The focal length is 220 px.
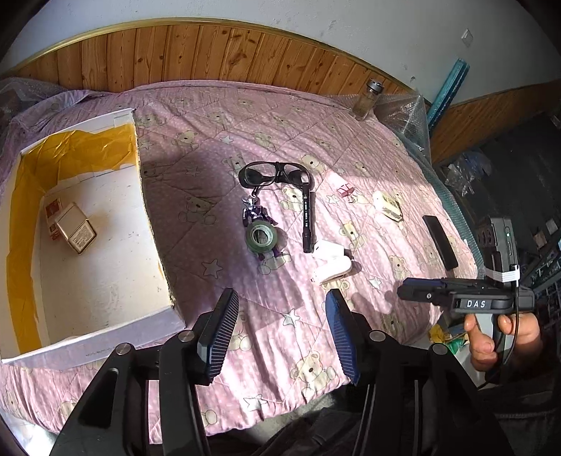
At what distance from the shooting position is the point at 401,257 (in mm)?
425

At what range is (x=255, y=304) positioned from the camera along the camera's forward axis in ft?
0.926

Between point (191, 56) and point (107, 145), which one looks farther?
point (191, 56)

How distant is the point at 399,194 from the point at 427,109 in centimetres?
76.4

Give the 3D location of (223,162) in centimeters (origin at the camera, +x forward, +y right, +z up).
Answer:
(40.2, -10.9, 12.6)

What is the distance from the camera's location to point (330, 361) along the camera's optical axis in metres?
0.264

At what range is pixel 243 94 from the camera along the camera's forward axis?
23.20 inches

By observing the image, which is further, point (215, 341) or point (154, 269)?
point (154, 269)

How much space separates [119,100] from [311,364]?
752 millimetres

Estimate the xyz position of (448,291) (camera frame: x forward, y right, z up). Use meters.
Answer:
(0.176, 0.177, -0.065)

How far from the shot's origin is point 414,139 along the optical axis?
90.6 centimetres

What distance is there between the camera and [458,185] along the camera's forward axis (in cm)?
132.8

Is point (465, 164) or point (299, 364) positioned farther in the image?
point (465, 164)

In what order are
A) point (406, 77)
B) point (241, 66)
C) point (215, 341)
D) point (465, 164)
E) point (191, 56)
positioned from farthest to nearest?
point (465, 164) → point (406, 77) → point (241, 66) → point (191, 56) → point (215, 341)

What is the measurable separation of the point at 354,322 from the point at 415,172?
2.672ft

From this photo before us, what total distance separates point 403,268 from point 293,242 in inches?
9.87

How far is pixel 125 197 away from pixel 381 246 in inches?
19.13

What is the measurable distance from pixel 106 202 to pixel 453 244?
87.2 cm

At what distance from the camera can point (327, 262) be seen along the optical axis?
0.355m

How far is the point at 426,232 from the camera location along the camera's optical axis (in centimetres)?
51.4

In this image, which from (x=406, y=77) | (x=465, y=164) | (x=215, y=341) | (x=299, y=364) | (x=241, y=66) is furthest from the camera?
(x=465, y=164)

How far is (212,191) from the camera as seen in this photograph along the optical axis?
0.359 meters

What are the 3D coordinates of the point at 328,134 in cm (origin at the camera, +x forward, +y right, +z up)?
(59.4, 13.9, 27.1)
